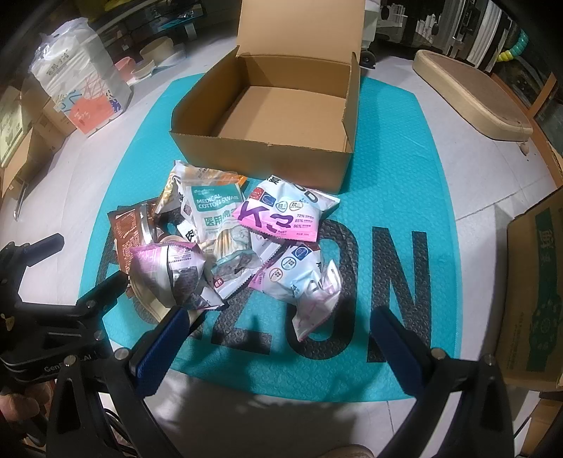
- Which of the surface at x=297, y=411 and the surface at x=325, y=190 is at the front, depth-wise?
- The nearer one is the surface at x=297, y=411.
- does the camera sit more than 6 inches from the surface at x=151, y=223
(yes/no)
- yes
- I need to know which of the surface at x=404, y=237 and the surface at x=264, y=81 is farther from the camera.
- The surface at x=264, y=81, I'd say.
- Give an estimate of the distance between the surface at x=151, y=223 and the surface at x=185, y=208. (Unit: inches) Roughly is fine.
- Estimated: 2 inches.
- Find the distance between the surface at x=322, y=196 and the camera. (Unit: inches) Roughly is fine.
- Estimated at 10 inches.
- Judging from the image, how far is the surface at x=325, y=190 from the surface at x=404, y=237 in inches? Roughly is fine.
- Around 5 inches.
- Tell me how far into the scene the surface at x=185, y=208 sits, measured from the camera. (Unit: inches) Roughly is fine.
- Around 10 inches.
